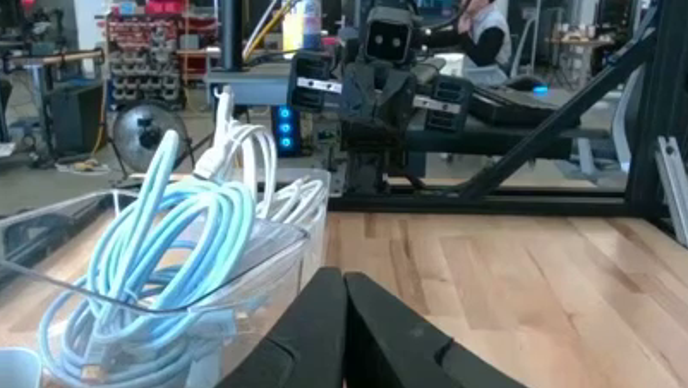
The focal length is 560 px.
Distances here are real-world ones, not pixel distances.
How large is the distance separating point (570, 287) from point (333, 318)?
1.343 ft

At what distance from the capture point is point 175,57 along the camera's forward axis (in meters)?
3.315

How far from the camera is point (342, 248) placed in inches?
19.80

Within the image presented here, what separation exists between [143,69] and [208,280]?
332.2cm

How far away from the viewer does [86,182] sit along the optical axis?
2.906m

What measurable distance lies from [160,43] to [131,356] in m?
3.309

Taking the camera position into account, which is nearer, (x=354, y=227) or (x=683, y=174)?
(x=354, y=227)

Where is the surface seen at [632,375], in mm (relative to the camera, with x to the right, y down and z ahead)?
(176, 112, 357)

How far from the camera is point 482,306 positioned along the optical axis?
0.421 m

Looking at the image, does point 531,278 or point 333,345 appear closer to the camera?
point 333,345

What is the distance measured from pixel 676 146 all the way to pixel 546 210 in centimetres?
17.5

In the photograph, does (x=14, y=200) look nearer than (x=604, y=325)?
No

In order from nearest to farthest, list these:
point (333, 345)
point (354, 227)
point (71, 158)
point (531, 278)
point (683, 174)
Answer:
point (333, 345) < point (531, 278) < point (354, 227) < point (683, 174) < point (71, 158)

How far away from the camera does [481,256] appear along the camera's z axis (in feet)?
1.613

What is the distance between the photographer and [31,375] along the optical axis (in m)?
0.275

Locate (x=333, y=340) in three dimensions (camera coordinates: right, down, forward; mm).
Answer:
(-2, 20, 76)

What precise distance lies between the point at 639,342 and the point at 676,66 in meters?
0.388

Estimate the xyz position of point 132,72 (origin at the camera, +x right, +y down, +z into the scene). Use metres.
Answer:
(-1.309, -0.748, 3.329)

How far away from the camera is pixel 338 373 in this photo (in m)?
0.067

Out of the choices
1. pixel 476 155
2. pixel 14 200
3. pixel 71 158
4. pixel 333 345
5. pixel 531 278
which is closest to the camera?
pixel 333 345

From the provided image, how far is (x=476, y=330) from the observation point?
393 mm

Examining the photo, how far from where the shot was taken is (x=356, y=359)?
0.087 meters

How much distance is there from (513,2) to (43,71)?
3135 millimetres
